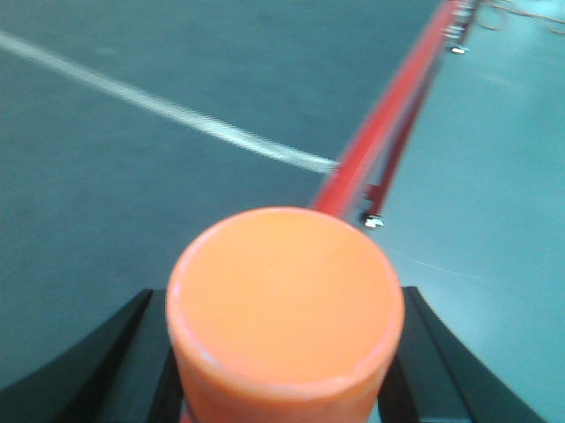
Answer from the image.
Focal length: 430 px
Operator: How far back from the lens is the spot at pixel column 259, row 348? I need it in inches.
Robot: approx. 3.1 in
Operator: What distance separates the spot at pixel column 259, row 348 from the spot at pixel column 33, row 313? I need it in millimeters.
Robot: approx. 361 mm
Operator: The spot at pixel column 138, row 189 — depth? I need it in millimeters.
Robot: approx. 510 mm
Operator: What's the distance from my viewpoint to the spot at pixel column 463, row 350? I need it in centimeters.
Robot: approx. 8.9 cm
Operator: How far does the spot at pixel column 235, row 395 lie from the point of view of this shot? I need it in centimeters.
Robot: approx. 7.4 cm
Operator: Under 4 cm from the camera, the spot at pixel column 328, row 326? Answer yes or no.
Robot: no
